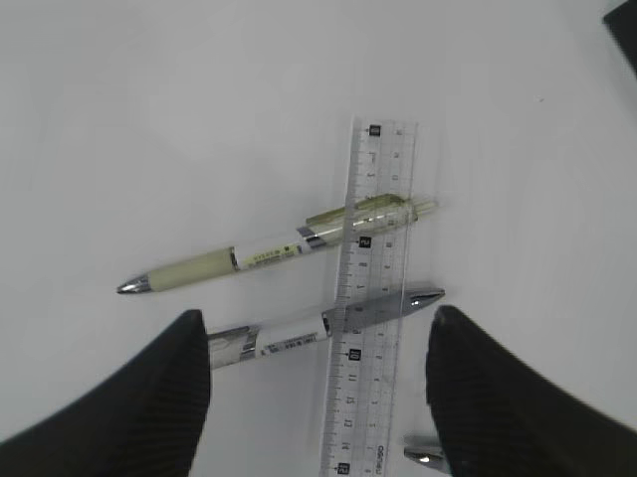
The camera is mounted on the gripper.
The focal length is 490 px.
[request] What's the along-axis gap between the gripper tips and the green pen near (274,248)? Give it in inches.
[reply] Approximately 3.8 in
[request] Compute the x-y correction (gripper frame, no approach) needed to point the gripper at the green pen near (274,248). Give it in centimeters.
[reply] Left: 1.7 cm, down: 3.0 cm
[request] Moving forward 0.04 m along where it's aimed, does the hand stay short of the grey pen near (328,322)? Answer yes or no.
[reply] Yes
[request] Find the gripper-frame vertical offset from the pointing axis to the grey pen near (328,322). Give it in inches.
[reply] Down: 2.4 in
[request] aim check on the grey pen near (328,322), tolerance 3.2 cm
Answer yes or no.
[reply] No
